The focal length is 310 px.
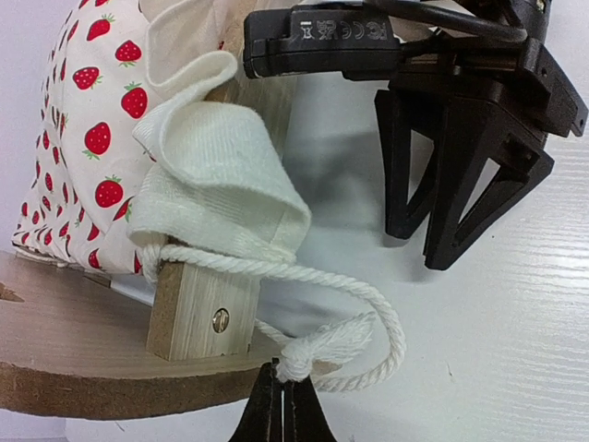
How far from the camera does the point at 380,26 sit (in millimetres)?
89

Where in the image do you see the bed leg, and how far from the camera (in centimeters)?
(198,308), 10.6 centimeters

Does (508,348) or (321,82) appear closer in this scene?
(508,348)

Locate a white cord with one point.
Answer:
(308,354)

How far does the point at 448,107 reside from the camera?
109 mm

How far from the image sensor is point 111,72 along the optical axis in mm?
144

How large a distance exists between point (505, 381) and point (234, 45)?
214 millimetres

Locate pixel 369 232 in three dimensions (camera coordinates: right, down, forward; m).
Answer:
(0.048, 0.008, 0.198)

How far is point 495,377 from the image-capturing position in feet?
0.438

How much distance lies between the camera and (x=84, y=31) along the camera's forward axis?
0.142 m

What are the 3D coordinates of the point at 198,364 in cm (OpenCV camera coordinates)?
(-3.3, 5.0, 9.8)

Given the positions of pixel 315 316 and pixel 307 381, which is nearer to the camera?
pixel 307 381

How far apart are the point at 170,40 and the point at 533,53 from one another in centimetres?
14.6

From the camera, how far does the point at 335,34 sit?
8.7 centimetres

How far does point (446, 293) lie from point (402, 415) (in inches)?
3.01

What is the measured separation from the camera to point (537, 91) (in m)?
0.082

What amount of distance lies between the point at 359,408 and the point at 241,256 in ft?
0.441

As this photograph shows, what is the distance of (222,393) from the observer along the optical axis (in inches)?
3.70
